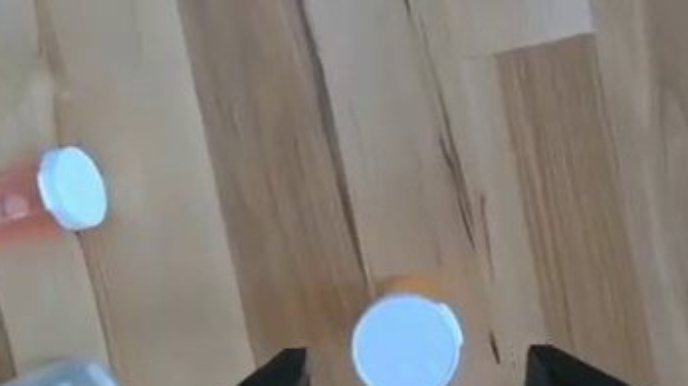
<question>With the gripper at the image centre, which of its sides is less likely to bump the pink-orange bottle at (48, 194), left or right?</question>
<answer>right</answer>
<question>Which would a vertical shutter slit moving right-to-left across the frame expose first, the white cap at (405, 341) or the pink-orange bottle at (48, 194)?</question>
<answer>the white cap</answer>
